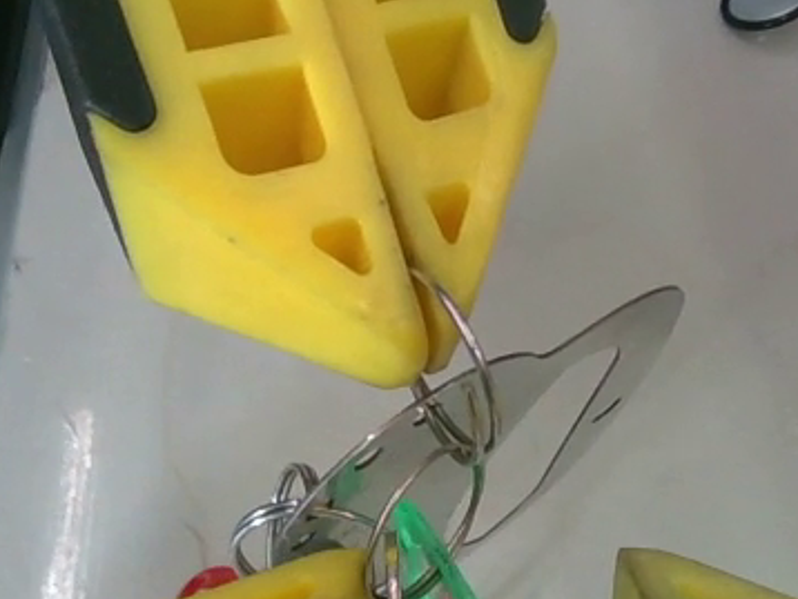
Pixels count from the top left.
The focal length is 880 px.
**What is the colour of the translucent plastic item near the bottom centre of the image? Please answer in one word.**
Green

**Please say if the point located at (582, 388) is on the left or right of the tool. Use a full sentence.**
Horizontally, the point located at (582, 388) is offset from the gripper to the right.

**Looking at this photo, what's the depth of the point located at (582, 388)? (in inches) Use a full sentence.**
The distance from the camera to the point located at (582, 388) is 11.2 inches.

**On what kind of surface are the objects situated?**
They are on a smooth, pale grey or white surface.

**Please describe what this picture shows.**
The jaws of a gripper are closed on a metal ring, which is linked to a flat silver-coloured metal piece with cut-outs and to further rings.

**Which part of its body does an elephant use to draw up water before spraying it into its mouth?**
An elephant uses its trunk.

